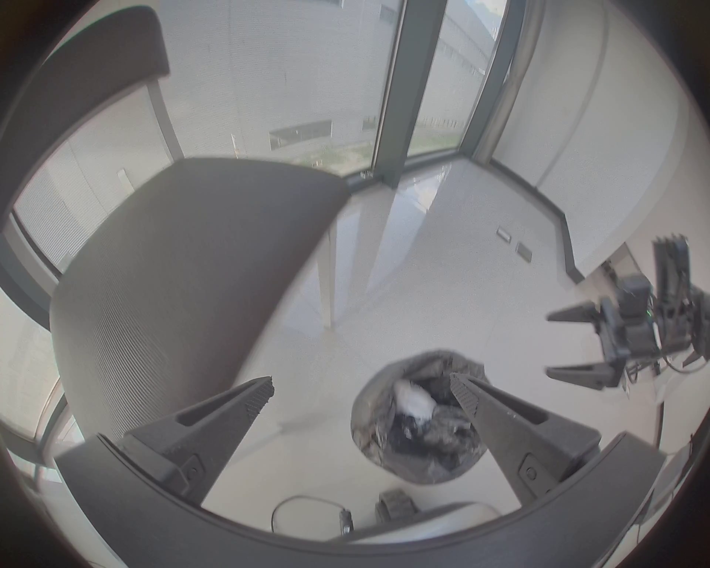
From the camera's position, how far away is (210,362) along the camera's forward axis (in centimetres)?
9.5

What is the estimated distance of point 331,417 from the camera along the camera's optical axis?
433mm

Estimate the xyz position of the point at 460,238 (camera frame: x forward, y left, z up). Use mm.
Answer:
(872, -530, 233)

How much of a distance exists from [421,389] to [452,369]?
0.248ft

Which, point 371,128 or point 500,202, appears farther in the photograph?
point 500,202

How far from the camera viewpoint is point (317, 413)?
1.426 feet

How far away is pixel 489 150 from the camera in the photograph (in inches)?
58.58

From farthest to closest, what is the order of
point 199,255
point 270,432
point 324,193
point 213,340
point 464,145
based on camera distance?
point 464,145 → point 270,432 → point 324,193 → point 199,255 → point 213,340

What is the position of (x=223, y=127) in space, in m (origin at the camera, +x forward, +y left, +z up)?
(0.388, 0.386, 0.462)

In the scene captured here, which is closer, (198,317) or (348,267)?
(198,317)

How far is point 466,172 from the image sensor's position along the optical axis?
1.408 metres

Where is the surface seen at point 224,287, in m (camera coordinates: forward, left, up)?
(0.117, 0.091, -0.002)

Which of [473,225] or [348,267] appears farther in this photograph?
[473,225]

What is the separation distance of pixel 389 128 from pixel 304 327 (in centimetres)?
98.8

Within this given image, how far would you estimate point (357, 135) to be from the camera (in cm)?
77.6

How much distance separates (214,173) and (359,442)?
451 millimetres

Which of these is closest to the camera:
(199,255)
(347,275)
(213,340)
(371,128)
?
(213,340)

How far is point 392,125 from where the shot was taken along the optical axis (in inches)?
29.86

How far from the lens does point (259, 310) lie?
124 millimetres

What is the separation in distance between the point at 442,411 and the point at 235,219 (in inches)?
15.33

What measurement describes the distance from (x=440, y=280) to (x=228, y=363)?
742 mm

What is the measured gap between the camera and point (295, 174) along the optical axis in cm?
20.0

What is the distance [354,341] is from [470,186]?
1.487 metres
